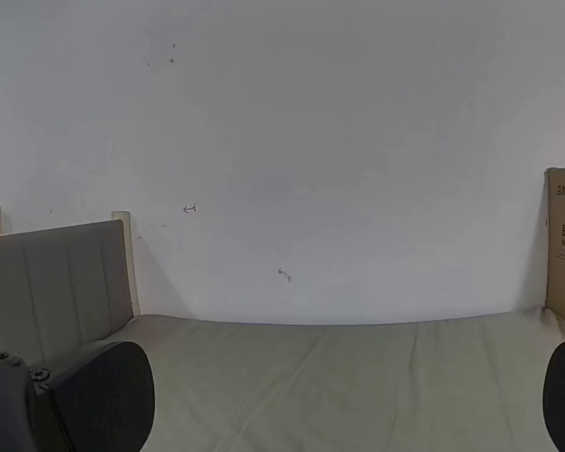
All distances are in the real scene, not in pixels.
the spot at pixel [454, 59] / the spot at pixel [194, 108] distance: 926 mm
distance camera to the spot at pixel [492, 362]: 744 mm
farther object (the spot at pixel [194, 108] | the spot at pixel [505, 131]): The spot at pixel [194, 108]
lens-to-spot at pixel [136, 144] distance: 1262 mm
lens-to-spot at pixel [244, 325] distance: 1190 mm
far object the spot at pixel [454, 59] vs the spot at pixel [129, 30]: The spot at pixel [129, 30]
the spot at pixel [492, 362] distance from the spot at pixel [136, 144]: 1358 mm
measured distance the spot at pixel [244, 325] to the spot at pixel [505, 131]: 1108 mm
